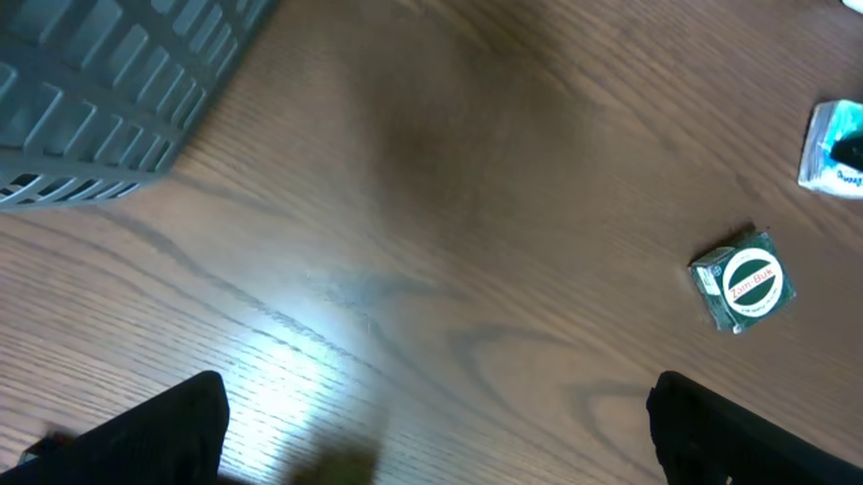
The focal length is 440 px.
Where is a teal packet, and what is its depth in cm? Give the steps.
Location: (828, 177)
Edges: (830, 103), (830, 194)
Size in pixels = 194 - 103 = 91 px
Actual size ≈ 7.8 cm
Distance from the camera = focal length * actual size / size in pixels = 440 * 7.8 / 91 = 37.7 cm
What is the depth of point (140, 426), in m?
0.07
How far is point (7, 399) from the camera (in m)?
0.30
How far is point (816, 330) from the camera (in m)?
0.39
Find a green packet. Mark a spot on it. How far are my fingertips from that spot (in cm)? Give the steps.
Where the fingertips would meet: at (430, 398), depth ≈ 9.5 cm
Green packet: at (745, 284), depth ≈ 35.2 cm
Ahead = object depth - fingertip depth = 35.2 - 9.5 = 25.7 cm
Right of the fingertips ≈ 25.2 cm
Down from the fingertips ≈ 0.0 cm
Total distance = sqrt(ahead^2 + right^2 + down^2) = sqrt(25.7^2 + 25.2^2 + 0.0^2) = 36.0 cm
